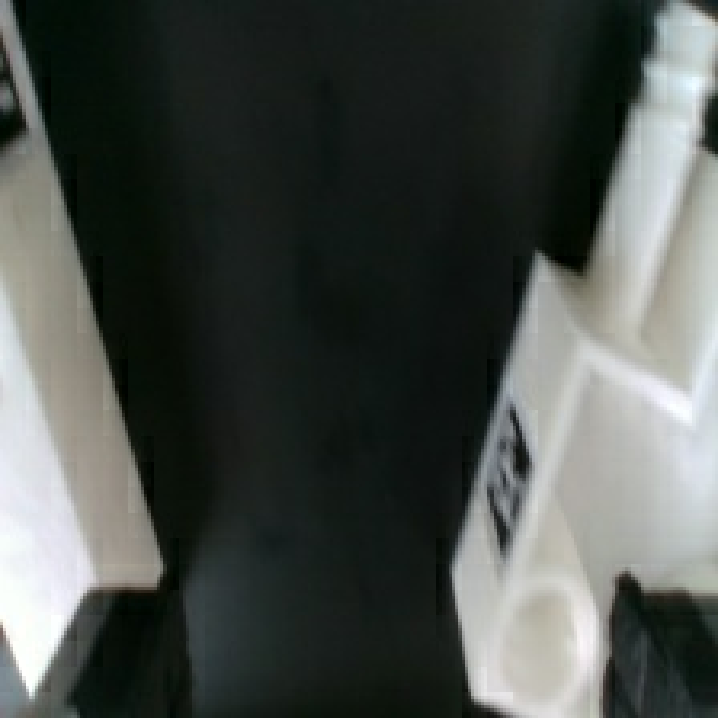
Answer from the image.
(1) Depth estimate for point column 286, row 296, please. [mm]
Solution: 153 millimeters
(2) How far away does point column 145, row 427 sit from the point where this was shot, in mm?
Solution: 163 millimeters
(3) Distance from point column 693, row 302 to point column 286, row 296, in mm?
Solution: 110 millimeters
